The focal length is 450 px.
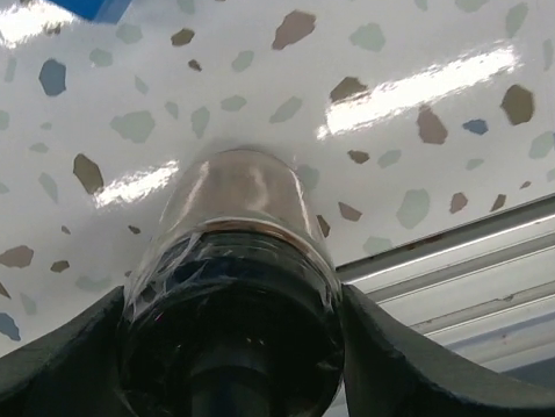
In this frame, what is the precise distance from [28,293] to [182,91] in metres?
0.136

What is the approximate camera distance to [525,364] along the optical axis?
0.260 meters

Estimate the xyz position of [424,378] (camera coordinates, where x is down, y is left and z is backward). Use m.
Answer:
(0.028, -0.024, -0.075)

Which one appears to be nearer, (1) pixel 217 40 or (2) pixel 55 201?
(1) pixel 217 40

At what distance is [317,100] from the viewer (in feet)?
0.676

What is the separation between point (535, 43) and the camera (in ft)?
0.664

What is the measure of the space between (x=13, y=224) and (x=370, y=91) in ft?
0.604

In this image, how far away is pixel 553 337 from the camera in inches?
10.01

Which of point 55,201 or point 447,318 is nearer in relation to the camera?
point 55,201

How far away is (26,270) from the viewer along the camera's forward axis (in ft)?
0.749

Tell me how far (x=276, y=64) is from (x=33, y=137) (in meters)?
0.117

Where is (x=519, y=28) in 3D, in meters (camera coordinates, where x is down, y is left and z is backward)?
(-0.078, -0.105, -0.200)

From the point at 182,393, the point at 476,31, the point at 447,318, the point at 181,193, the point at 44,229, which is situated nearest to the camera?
the point at 182,393

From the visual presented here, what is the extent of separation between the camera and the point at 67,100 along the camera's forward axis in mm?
200

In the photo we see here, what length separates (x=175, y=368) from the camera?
104 mm

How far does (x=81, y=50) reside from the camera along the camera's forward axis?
19.4 cm

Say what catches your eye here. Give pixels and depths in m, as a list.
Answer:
- black-capped jar [233, 221]: 0.126 m
